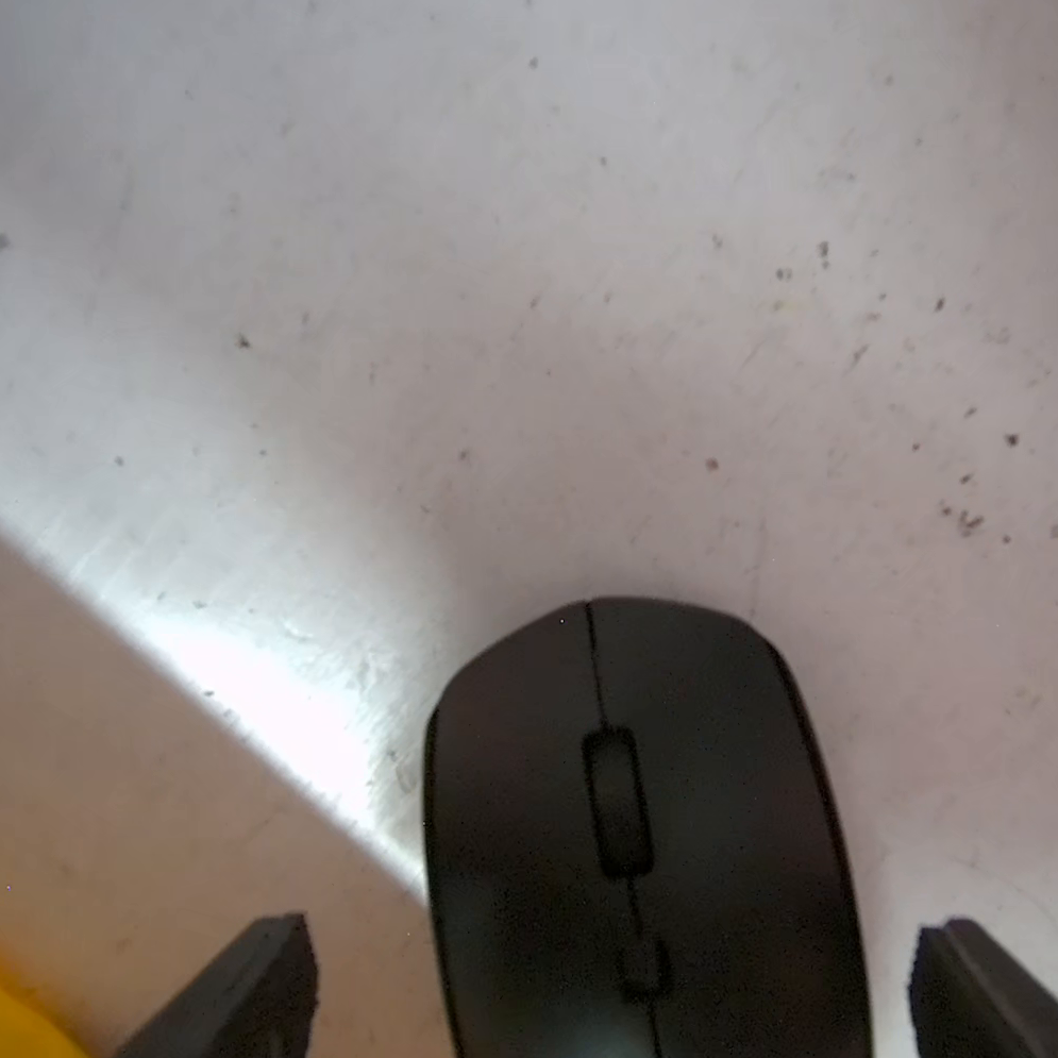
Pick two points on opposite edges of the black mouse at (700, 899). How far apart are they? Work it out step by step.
Real size ≈ 5.5 cm
Edges: (435, 940), (849, 877)
Size in the image = sqrt((849 - 435)^2 + (940 - 877)^2) = 419 px
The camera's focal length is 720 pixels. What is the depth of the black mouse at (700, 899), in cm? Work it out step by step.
Distance from the camera = focal length * real size / size in the image = 720 * 5.5 / 419 = 9.5 cm
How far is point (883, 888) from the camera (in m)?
0.121
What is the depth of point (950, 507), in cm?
11.0
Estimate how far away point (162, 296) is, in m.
0.103
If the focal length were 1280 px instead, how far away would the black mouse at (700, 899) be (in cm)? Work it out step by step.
Distance from the camera = focal length * real size / size in the image = 1280 * 5.5 / 419 = 16.8 cm
